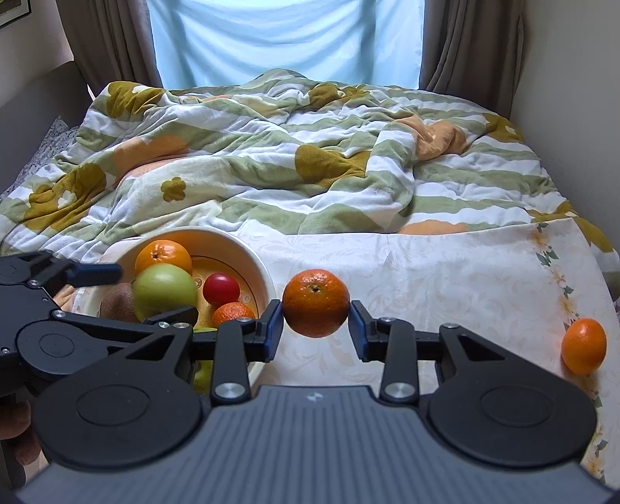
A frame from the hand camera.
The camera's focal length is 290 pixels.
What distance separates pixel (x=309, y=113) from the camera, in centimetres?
89.2 cm

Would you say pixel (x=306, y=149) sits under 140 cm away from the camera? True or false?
true

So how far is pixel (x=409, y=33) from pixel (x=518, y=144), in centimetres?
74.3 cm

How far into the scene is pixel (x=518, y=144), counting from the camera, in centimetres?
73.2 cm

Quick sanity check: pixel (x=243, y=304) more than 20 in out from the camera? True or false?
false

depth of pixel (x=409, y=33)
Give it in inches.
40.8 in

